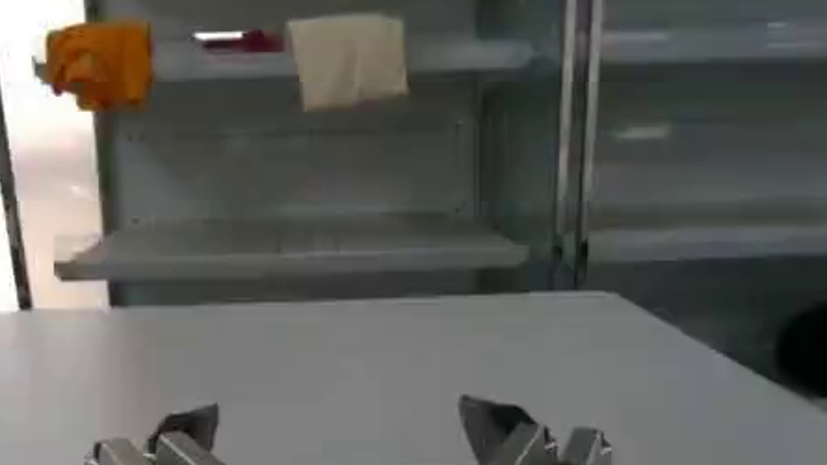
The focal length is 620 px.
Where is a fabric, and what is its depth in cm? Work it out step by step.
Position in the image: (348, 47)
Edge pixels: (298, 66), (403, 54)
Apparent span = √((403 − 298)² + (66 − 54)²) = 106 px
Real span ≈ 18.6 cm
Distance = focal length × real span ÷ apparent span = 620 × 18.6 ÷ 106 = 108.8 cm
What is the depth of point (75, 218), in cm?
172.7
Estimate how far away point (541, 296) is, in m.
0.621
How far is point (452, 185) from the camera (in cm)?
149.7
